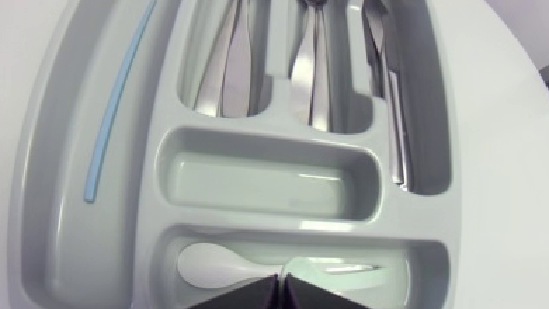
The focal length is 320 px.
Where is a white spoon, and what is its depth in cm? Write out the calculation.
Position in the image: (216, 260)
Edge pixels: (176, 266), (267, 266)
Span in pixels = 267 − 176 = 91 px
True span ≈ 5.6 cm
Depth = focal length × true span / span in pixels = 320 × 5.6 / 91 = 19.7 cm
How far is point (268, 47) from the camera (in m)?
0.206
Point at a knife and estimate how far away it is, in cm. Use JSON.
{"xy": [389, 90], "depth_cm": 24.8}
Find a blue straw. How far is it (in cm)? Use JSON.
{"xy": [115, 99], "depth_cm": 19.5}
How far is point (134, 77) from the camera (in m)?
0.202
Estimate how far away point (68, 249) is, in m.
0.169
